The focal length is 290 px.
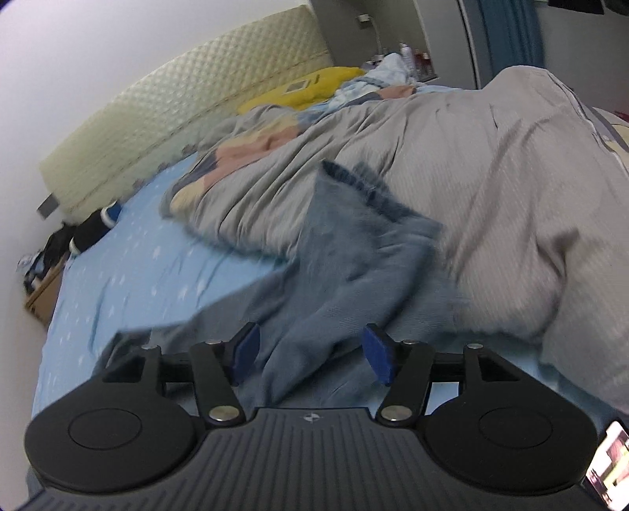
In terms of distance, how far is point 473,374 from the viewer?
68 mm

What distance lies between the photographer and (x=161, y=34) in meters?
1.040

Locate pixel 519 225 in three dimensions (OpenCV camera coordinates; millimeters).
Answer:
(186, -29, 218)

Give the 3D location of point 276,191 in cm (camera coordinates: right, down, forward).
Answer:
(-5.8, -10.3, 45.5)

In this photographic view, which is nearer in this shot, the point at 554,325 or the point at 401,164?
the point at 554,325

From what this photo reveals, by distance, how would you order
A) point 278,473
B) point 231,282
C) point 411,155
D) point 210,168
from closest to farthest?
point 278,473, point 411,155, point 231,282, point 210,168

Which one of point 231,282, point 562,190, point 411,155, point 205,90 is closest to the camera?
point 562,190

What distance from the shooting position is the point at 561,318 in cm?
17.4

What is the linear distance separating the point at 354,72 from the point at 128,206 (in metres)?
1.252

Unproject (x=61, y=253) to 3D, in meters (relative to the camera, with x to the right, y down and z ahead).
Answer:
(-1.272, -0.019, 1.082)

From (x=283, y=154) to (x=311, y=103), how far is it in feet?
2.790

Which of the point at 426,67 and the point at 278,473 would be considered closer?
the point at 278,473

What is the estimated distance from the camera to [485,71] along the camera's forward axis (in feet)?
4.631

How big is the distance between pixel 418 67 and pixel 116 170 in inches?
66.05

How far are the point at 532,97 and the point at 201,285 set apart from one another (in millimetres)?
671

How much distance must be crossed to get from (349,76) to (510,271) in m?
1.263

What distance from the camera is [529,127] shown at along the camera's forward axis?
22.9cm

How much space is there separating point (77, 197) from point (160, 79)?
750mm

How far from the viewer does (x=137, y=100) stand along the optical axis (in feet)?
3.676

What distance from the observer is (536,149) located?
0.714 feet

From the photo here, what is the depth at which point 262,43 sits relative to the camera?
1228mm

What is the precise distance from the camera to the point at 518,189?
0.225 meters
